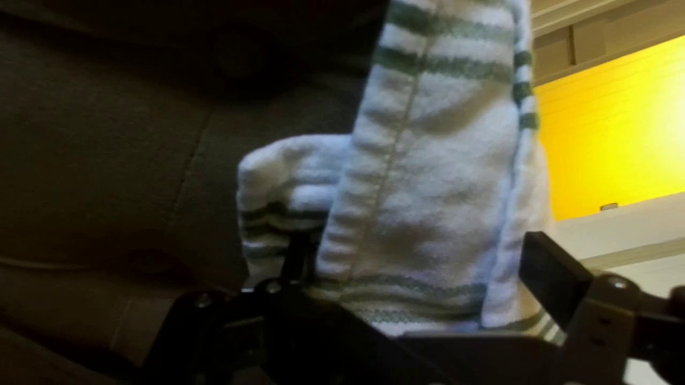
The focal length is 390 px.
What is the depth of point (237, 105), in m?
0.145
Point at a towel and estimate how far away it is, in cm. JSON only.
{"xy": [419, 191], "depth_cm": 14.3}
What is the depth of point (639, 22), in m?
1.296
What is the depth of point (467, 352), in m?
0.090
